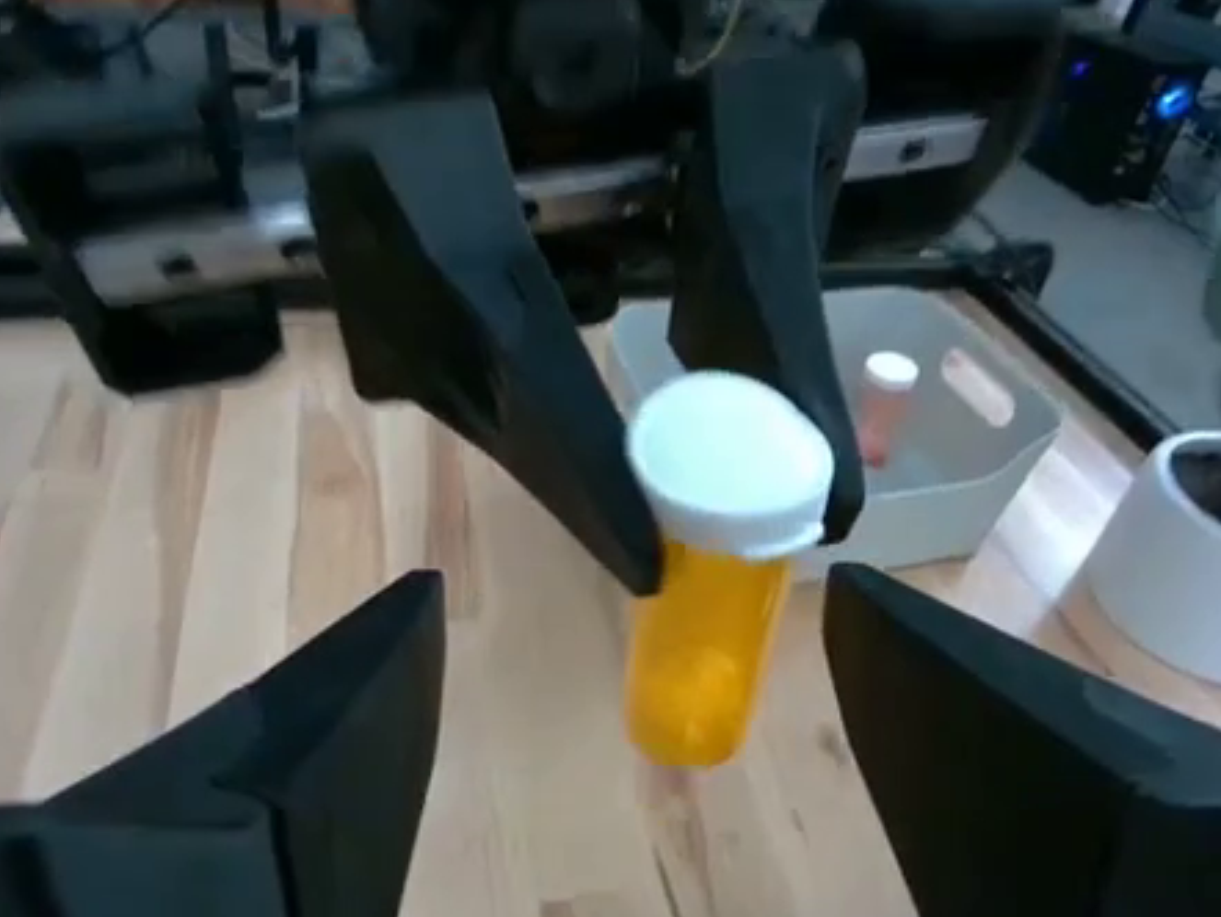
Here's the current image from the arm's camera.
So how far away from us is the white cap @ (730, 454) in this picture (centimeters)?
around 11.1 cm
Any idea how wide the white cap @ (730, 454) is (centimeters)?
around 2.5 cm
